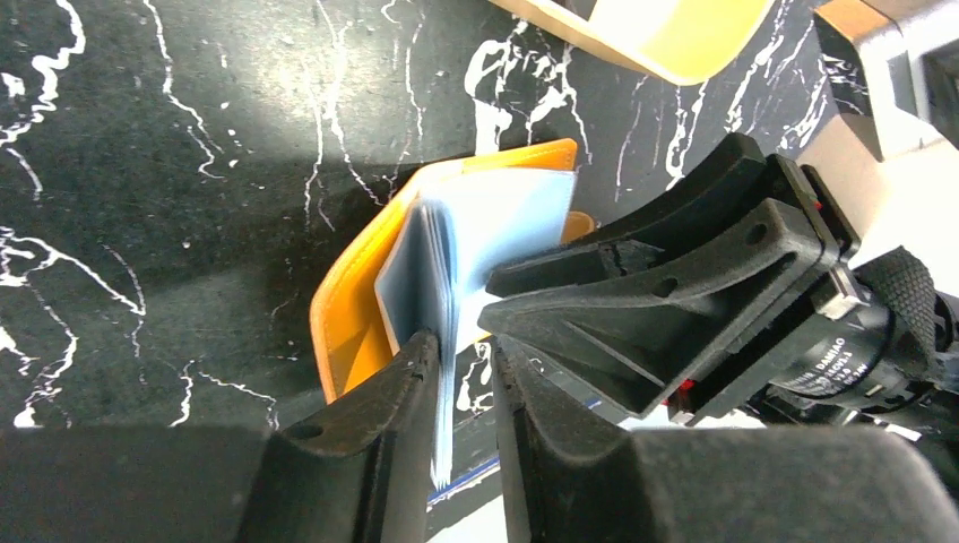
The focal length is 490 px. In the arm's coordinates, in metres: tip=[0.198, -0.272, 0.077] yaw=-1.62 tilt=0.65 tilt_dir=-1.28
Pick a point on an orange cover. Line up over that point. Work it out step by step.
Orange cover: at (351, 345)
Going straight down, the gripper lands at: (411, 282)
Error right in the picture: about -0.024 m
Error up in the picture: about -0.022 m
Picture right, in the arm's axes = (cos(yaw), sin(yaw)) = (cos(-1.62), sin(-1.62)) = (-0.049, -0.999)
Picture up, in the arm's axes = (-sin(yaw), cos(yaw)) = (0.999, -0.049)
Move = error right * picture right + error up * picture up = -0.024 * (-0.049, -0.999) + (-0.022) * (0.999, -0.049) = (-0.021, 0.025) m
Target = tip + move = (0.198, -0.272) + (-0.021, 0.025) = (0.177, -0.247) m
Length of the move = sqrt((-0.021)^2 + 0.025^2) = 0.033 m
Already lined up (within 0.02 m)? 0.033 >= 0.02, so no
